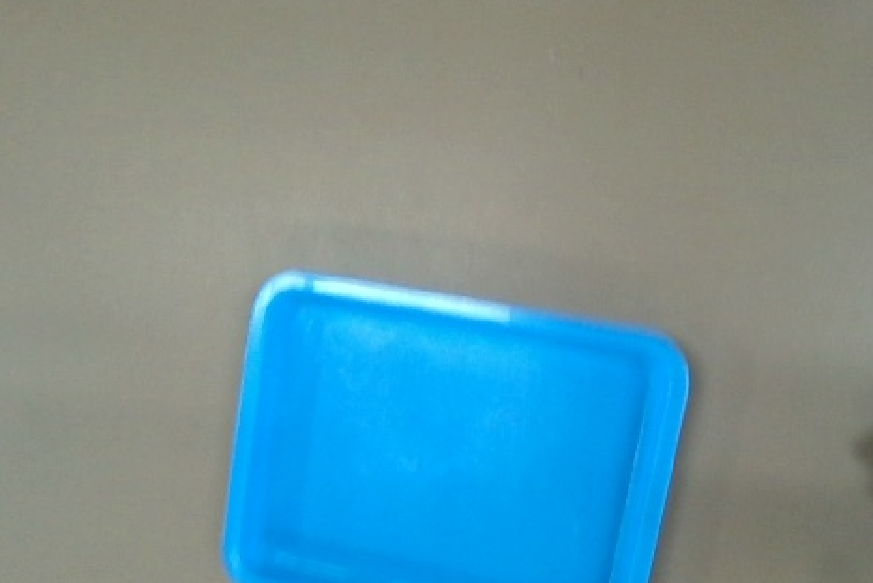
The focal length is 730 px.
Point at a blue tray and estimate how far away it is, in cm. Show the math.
Pixel: (454, 462)
Edge pixels: (237, 431), (659, 515)
Size in pixels = sqrt((659 - 237)**2 + (515 - 431)**2) = 430 px
Actual size ~ 33.1 cm
Depth = focal length * actual size / size in pixels = 730 * 33.1 / 430 = 56.2 cm
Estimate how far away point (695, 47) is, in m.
0.511
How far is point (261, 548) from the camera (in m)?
0.607
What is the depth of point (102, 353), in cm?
62.4
